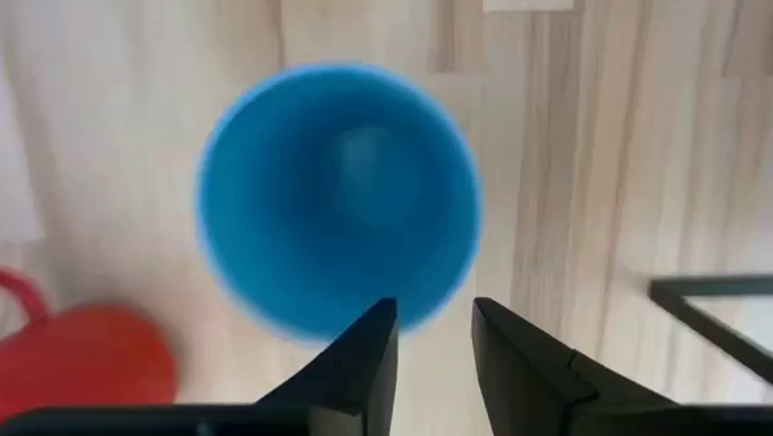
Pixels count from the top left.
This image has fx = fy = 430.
In 3D, how far are the fingertips from the red cup located at (89,356)?
(A) 17.4 centimetres (B) 10.5 centimetres
A

How much more forward travel do the fingers need to be level with the handle located at (17,283)?
(A) 2.9 centimetres (B) 1.6 centimetres (C) 9.1 centimetres (D) 5.1 centimetres
C

Is the handle located at (17,283) positioned to the left or right of the gripper in this frame?
(A) right (B) left
B

For the next grasp on the light blue cup located at (340,205), shift left or shift right?
(A) right (B) left
B

The light blue cup located at (340,205): still ahead of the fingertips after they advance 5 centimetres in the direction they face?
(A) No (B) Yes
B

